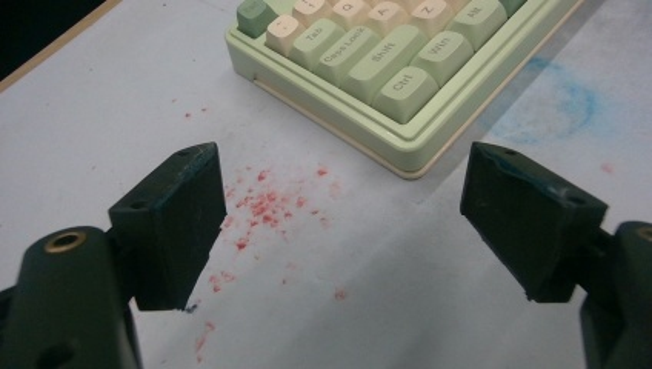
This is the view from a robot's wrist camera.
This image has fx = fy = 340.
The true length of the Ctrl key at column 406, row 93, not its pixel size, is 0.9 inches.
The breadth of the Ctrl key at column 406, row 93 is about 0.6 inches.
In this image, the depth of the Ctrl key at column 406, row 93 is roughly 5.1 inches.
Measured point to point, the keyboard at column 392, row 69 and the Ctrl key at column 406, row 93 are 0.7 inches apart.
